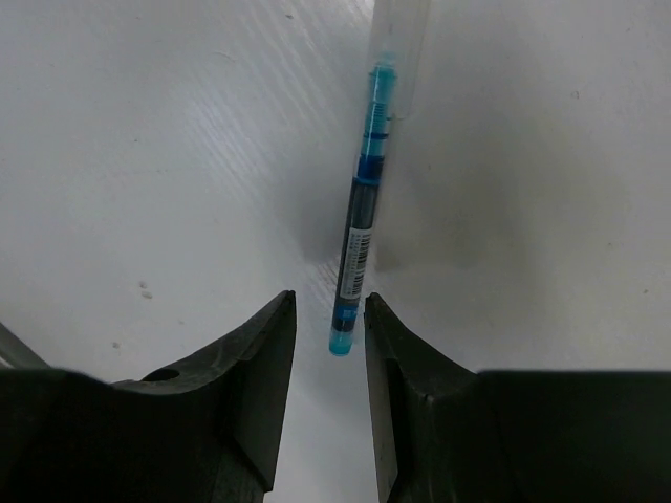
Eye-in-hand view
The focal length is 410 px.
i need the depth for the spot at pixel (35, 50)
Answer in mm. -> Maybe 139 millimeters.
What distance is the spot at pixel (277, 342) from the camera at (mm)? -> That's 102 millimeters.
What's the distance from my viewpoint to the spot at pixel (106, 140) (mm)? -> That's 150 millimeters.
I'm trying to tell which is farther from the camera, the spot at pixel (560, 123) or the spot at pixel (26, 127). -> Farther: the spot at pixel (26, 127)
How much farther away does the spot at pixel (193, 244) sit than the spot at pixel (278, 356) (mm)? -> Around 61 millimeters, I think.
I'd like to know the distance between the spot at pixel (106, 140) and the spot at pixel (26, 127). Answer in mm. -> Around 32 millimeters, point to point.
What is the Euclidean distance between the spot at pixel (277, 342) and the spot at pixel (35, 50) (mm)? -> My estimate is 132 millimeters.
